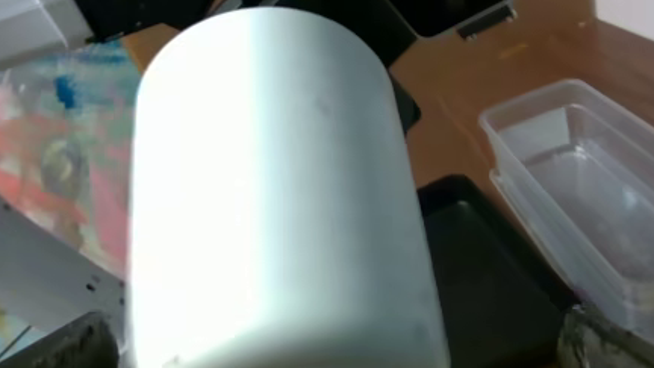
please estimate depth for pixel (185, 164)
About 10.3 centimetres
Tell which is farther away: pixel (566, 291) or pixel (610, 339).
Pixel (566, 291)
What is the distance between the camera and pixel (82, 224)?
About 102.1 centimetres
Quick one: depth of pixel (15, 149)?
About 93.1 centimetres
In this picture, how far from the camera is pixel (411, 217)?
About 10.6 centimetres
How far away does pixel (233, 255) sit from the point where this was shot?
About 8.8 centimetres
How distant is pixel (411, 217) from pixel (233, 255)?
About 4.0 centimetres
Can you estimate how far pixel (185, 164) is from pixel (566, 291)?
About 43.9 centimetres
